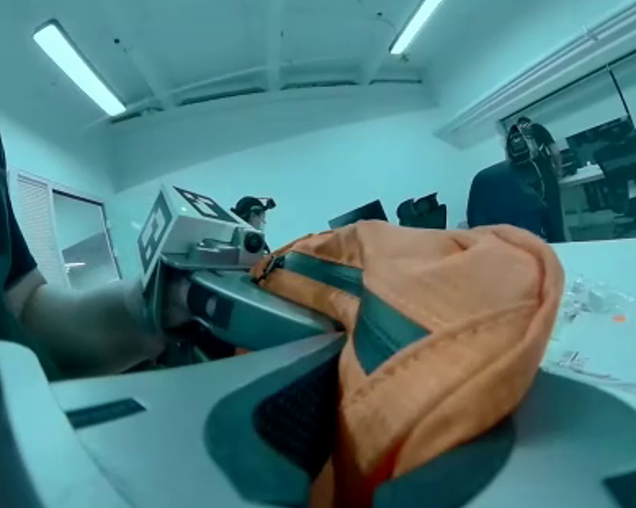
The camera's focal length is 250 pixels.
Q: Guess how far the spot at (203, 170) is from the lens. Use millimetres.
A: I'd say 2882mm.
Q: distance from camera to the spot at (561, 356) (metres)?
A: I'd say 0.35m.
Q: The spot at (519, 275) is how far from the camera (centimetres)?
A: The spot at (519, 275) sits about 8cm away.
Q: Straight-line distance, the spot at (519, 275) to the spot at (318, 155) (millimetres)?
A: Approximately 3195mm.
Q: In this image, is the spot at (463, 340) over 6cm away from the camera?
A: Yes
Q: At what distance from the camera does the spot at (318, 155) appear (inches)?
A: 119in or so.
